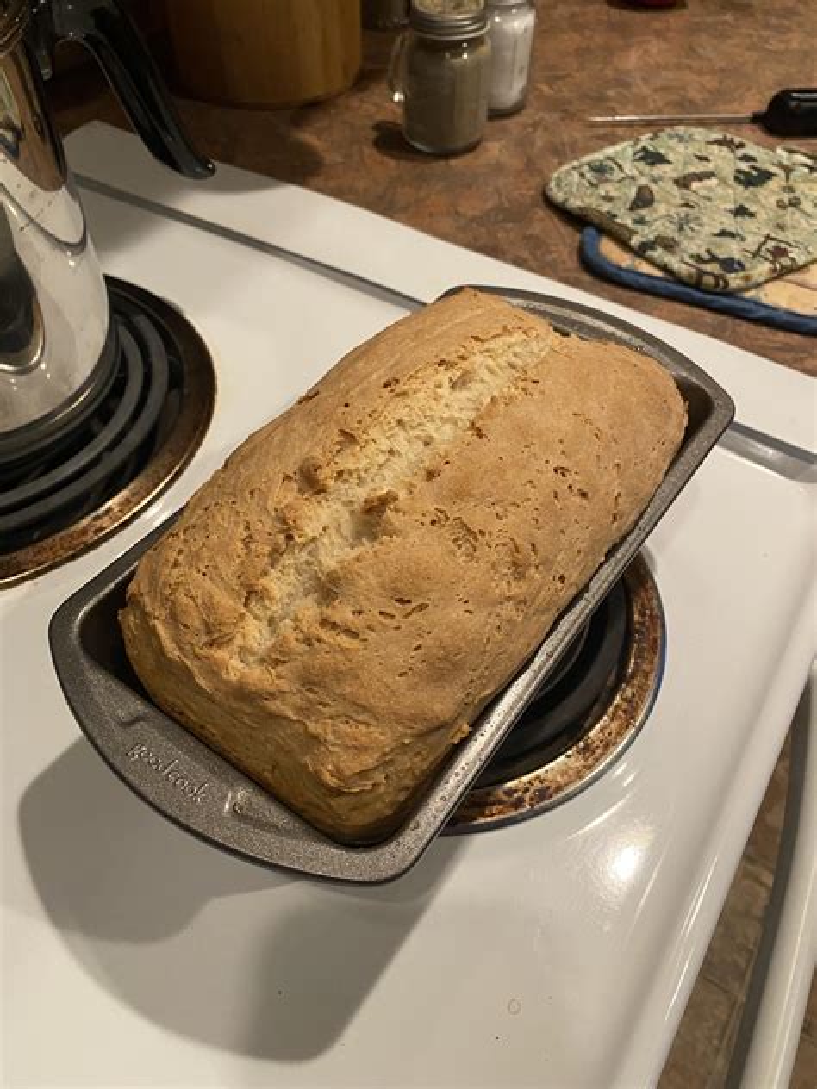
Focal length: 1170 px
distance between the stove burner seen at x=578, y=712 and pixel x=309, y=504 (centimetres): 16.0
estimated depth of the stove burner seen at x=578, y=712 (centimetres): 51.6
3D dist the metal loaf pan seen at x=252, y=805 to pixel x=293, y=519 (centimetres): 10.6
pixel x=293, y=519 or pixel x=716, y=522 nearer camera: pixel x=293, y=519
